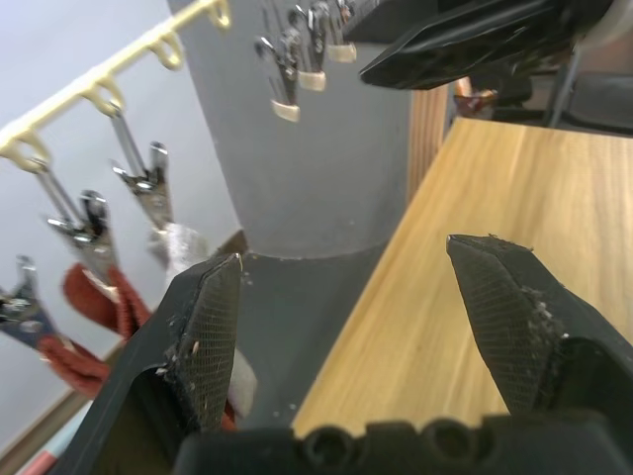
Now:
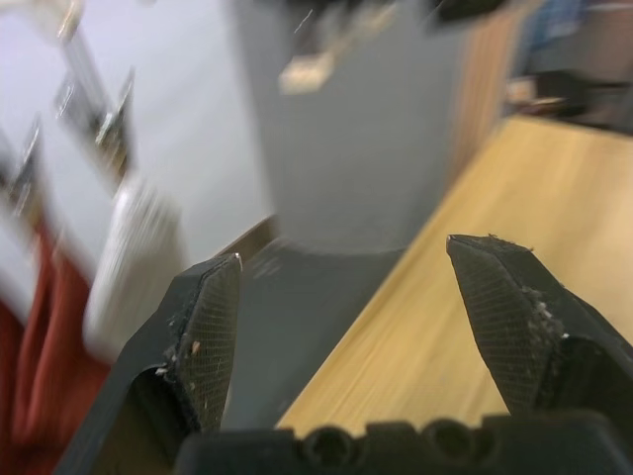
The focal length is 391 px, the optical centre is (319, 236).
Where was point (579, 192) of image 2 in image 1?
[526, 182]
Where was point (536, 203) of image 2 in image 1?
[491, 196]
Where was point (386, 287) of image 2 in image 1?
[369, 289]
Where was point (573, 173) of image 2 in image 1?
[519, 165]
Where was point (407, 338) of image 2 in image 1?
[396, 333]
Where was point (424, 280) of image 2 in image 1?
[403, 278]
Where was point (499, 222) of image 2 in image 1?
[462, 217]
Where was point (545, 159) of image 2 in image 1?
[494, 155]
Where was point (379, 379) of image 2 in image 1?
[376, 373]
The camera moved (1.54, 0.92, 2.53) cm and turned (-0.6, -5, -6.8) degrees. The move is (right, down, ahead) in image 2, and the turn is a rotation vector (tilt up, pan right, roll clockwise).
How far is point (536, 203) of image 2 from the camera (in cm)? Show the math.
In image 1: (491, 196)
Lens distortion: small
Corrected for the turn = (491, 196) rotated by (0.6, 5, 6.8) degrees = (538, 214)
Shift in y = 214 - 203 = 11 px
Pixels from centre = 214 - 236 = -22 px
Depth = (focal length * move down - pixels from centre * move ahead) / shift = (391 * 0.92 - (-22) * 2.53) / 11 = (359.72 - (-55.66)) / 11 = 415.38 / 11 = 37.8 cm
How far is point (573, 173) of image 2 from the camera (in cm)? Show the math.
In image 1: (519, 165)
Lens distortion: small
Corrected for the turn = (519, 165) rotated by (0.6, 5, 6.8) degrees = (572, 185)
Shift in y = 185 - 173 = 12 px
Pixels from centre = 185 - 236 = -51 px
Depth = (focal length * move down - pixels from centre * move ahead) / shift = (391 * 0.92 - (-51) * 2.53) / 12 = (359.72 - (-129.03)) / 12 = 488.75 / 12 = 40.7 cm
